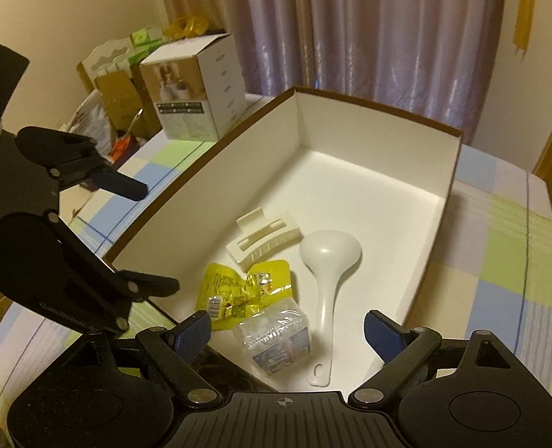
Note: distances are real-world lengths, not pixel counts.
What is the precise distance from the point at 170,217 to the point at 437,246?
0.313 meters

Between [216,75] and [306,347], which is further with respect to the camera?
[216,75]

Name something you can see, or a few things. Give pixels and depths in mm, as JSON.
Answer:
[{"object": "checked cloth", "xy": [506, 256], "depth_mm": 285}]

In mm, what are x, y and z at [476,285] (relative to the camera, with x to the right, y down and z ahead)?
(239, 69, 272)

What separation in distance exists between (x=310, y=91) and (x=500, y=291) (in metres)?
0.366

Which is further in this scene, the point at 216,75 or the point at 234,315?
the point at 216,75

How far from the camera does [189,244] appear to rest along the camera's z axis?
12.38 inches

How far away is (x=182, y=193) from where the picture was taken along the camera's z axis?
0.285 meters

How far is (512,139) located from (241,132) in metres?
1.383

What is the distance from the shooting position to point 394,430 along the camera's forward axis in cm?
4.2

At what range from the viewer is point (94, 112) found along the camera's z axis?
924 millimetres

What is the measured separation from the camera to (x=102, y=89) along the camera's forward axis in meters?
0.968

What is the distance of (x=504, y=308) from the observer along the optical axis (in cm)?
24.5

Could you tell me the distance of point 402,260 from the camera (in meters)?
0.309

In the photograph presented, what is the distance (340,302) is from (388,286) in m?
0.058

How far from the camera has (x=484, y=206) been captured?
0.342 m

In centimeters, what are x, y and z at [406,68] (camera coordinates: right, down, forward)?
(60.6, -75.2, 110.5)

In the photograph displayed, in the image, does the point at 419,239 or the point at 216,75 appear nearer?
the point at 419,239
